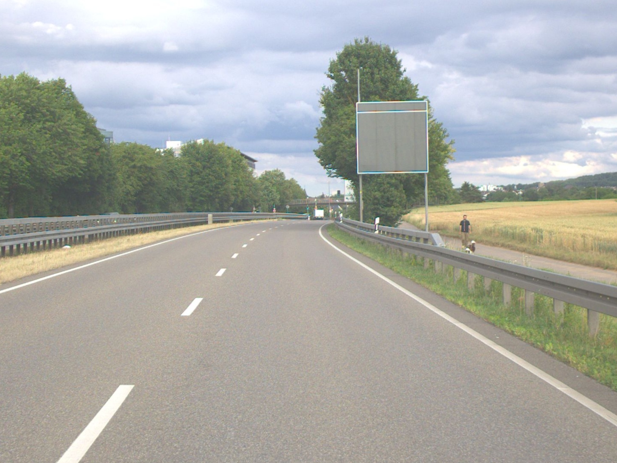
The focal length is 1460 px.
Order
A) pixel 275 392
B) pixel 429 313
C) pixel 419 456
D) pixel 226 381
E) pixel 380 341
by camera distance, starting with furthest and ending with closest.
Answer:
pixel 429 313, pixel 380 341, pixel 226 381, pixel 275 392, pixel 419 456

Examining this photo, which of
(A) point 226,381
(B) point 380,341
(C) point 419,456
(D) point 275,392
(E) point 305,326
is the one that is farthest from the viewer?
(E) point 305,326

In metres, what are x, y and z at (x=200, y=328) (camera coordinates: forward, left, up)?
(17.77, 1.31, -1.18)

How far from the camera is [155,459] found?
28.3 feet

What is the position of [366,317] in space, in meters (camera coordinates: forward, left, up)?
(19.81, -0.79, -1.15)

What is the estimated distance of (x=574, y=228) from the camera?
71306 mm

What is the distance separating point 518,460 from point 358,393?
3193mm

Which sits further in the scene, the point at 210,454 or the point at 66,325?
the point at 66,325

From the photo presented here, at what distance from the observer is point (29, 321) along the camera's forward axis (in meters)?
18.7

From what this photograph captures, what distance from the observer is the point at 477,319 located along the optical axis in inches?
763

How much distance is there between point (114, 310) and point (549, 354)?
780 centimetres

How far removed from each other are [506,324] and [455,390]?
7.01 m

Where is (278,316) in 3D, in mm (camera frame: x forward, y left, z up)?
(19908, 411, -1144)

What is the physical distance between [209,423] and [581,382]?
3941 mm

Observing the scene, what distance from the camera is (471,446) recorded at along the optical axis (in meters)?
9.18

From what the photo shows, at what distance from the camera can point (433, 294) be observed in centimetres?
2475

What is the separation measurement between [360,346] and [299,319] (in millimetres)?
3676

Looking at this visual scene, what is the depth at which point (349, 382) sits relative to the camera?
12.4m

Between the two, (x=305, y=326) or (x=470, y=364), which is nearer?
(x=470, y=364)

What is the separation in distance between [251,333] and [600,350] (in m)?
4.28

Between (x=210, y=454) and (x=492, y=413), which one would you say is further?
(x=492, y=413)

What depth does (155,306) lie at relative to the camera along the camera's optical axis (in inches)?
853

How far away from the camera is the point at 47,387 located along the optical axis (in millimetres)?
11945
